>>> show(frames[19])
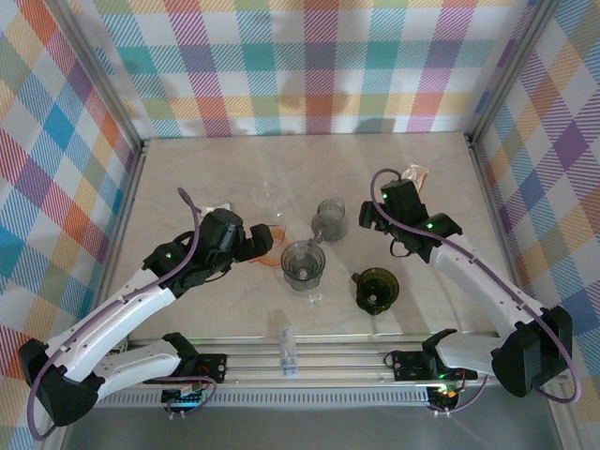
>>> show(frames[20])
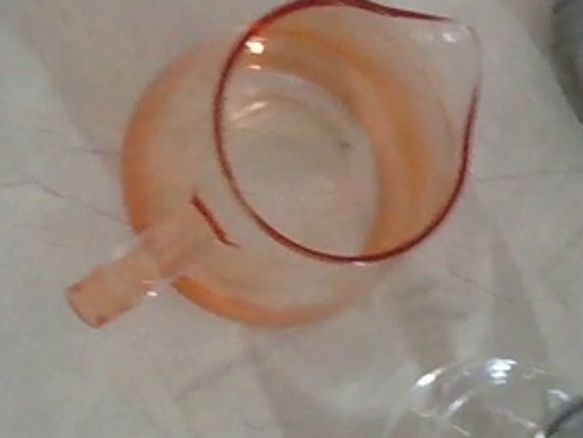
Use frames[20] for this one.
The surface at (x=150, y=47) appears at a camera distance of 30 cm.
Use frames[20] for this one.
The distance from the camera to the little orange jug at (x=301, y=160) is 31 cm.
